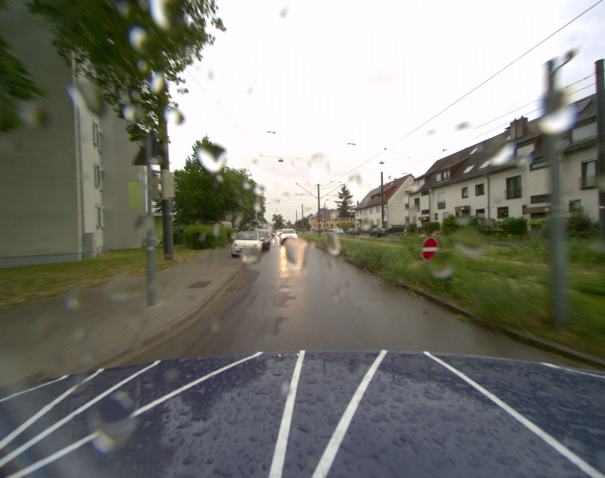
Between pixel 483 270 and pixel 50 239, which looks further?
pixel 50 239

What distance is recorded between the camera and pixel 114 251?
57.1 feet

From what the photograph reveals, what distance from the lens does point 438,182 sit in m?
33.6

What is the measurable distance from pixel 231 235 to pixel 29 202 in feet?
54.3

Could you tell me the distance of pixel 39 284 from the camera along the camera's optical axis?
275 inches

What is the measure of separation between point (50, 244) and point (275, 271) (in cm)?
1045

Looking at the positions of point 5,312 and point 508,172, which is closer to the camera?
point 5,312

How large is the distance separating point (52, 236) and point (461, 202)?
3597 centimetres

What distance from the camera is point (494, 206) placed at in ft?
81.5

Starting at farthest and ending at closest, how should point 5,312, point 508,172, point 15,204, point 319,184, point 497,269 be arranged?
point 319,184
point 508,172
point 15,204
point 497,269
point 5,312

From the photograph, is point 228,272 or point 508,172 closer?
point 228,272

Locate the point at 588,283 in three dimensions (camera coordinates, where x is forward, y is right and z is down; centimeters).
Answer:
(640, 755, 117)

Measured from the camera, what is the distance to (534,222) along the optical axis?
18.1 metres

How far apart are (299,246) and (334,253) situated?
742 cm

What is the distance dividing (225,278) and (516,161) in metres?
28.4

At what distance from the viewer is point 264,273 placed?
30.7 ft

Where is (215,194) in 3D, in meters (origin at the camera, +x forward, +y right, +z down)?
(23.91, -8.62, -4.39)

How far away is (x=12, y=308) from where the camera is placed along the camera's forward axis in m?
5.18

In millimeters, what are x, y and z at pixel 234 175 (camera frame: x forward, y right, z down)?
(60123, -17079, -15969)

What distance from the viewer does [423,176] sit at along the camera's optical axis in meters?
38.8

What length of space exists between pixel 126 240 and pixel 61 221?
7081 millimetres

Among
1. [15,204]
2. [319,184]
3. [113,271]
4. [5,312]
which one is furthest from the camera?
[319,184]

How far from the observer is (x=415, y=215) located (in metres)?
39.3
